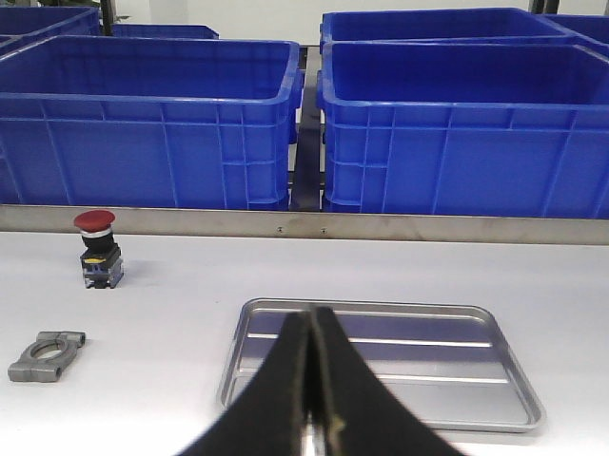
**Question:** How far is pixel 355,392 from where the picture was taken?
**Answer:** 7.7 centimetres

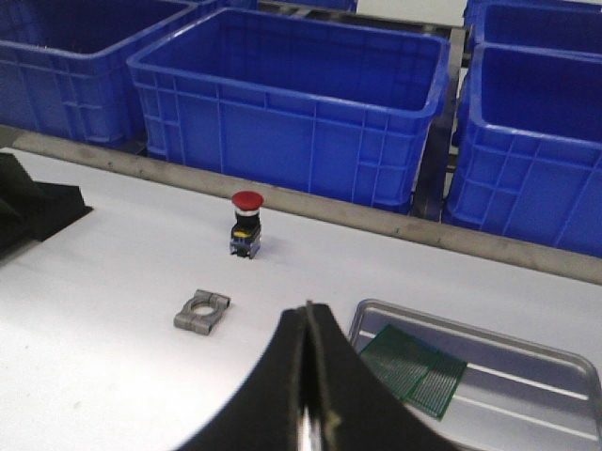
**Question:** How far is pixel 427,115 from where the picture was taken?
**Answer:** 53.7 centimetres

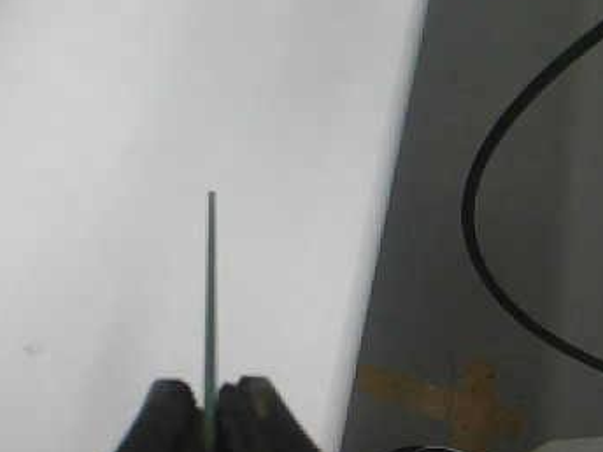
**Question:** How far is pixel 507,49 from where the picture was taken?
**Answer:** 141.8 centimetres

